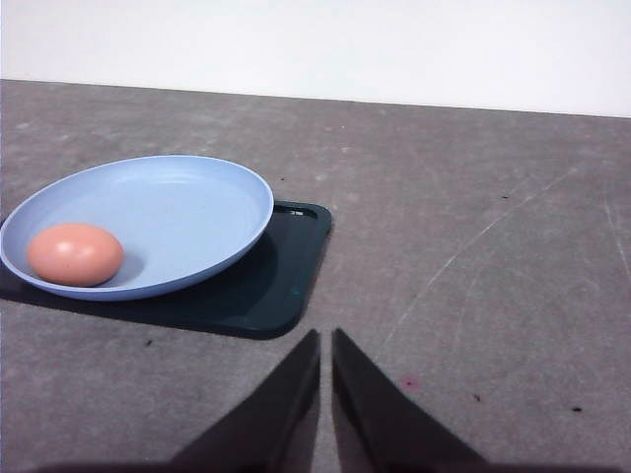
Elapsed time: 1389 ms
Range to the surface at (102, 367), in metres? 0.261
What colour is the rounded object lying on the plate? It is a pinkish-orange colour.
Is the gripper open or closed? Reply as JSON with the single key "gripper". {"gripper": "closed"}
0.6 m: is the spot near (493, 246) farther than that from the camera? Write 1 for yes and 0 for no. 0
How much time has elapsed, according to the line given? The elapsed time is 1389 ms.
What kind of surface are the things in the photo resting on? They are resting on a worn, greyish-brown flat surface with scratches and marks.
depth of the surface at (485, 42)
In metres, please. 0.632
